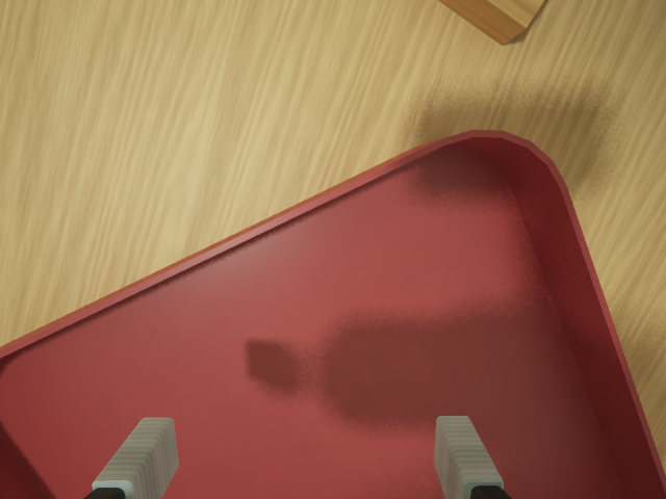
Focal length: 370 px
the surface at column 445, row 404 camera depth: 18cm
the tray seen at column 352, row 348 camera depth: 18cm
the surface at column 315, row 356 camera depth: 18cm
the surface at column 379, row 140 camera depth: 16cm
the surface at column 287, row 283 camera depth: 17cm
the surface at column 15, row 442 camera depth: 18cm
